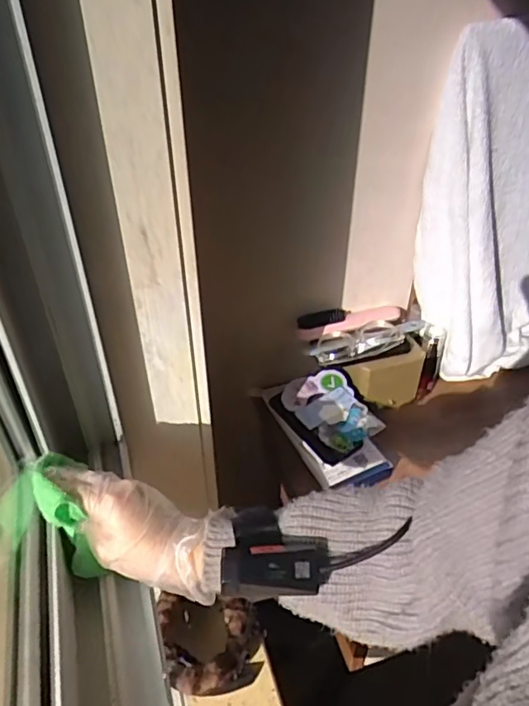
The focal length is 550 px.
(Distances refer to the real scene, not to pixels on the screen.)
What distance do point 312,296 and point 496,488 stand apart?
627 millimetres

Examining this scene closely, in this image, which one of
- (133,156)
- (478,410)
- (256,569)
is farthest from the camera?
(478,410)

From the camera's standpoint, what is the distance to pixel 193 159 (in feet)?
2.22

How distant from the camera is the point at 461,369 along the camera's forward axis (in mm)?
964

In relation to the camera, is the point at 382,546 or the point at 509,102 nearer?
the point at 382,546

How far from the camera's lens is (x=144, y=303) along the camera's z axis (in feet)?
1.76

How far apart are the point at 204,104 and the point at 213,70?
70mm

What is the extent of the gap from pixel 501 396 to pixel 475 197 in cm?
37.9

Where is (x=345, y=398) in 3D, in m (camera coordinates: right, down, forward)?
(0.134, 0.074, 0.908)

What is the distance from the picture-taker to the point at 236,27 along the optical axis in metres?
0.40

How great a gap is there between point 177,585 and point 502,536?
249mm

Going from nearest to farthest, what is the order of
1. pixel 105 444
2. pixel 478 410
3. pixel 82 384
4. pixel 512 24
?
pixel 82 384
pixel 105 444
pixel 512 24
pixel 478 410

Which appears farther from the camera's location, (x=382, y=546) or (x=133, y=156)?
(x=133, y=156)

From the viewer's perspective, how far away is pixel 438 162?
835mm

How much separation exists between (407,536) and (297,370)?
0.63m

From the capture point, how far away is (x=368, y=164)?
3.061 feet

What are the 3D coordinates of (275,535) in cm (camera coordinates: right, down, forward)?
(0.9, 13.9, 42.2)

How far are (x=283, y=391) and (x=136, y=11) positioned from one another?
61.9 cm

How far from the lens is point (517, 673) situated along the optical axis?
0.794 ft

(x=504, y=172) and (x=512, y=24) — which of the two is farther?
(x=504, y=172)

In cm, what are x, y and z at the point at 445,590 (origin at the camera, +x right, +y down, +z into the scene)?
(11.8, 15.5, 36.1)

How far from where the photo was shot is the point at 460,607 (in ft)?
1.20

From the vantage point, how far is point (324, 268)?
879 mm
